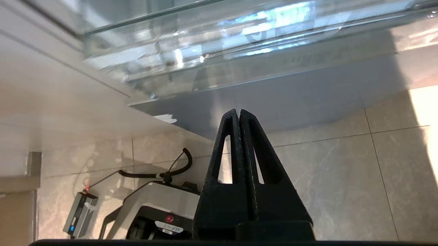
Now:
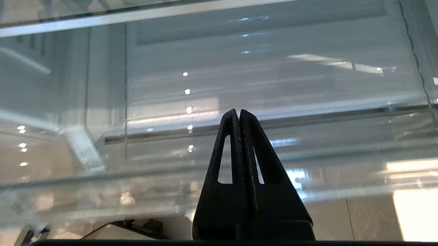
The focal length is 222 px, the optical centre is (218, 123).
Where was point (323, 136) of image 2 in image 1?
[348, 38]
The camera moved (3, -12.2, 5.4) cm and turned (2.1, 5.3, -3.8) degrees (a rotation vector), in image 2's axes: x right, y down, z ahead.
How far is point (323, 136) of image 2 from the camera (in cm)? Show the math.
Same point in image 1: (348, 38)
Lens distortion: small
With the camera's turn undone = (348, 38) rotated by (-2.1, -5.3, 3.8) degrees = (325, 59)
Parallax in y = 59 − 136 = -77 px
Pixels from centre = 59 − 123 = -64 px
Depth = (focal length × move down − pixels from centre × move ahead) / parallax = (222 × (-12.2) − (-64) × 5.4) / (-77) = (-2708.4 − (-345.6)) / (-77) = -2362.8 / (-77) = 30.7 cm
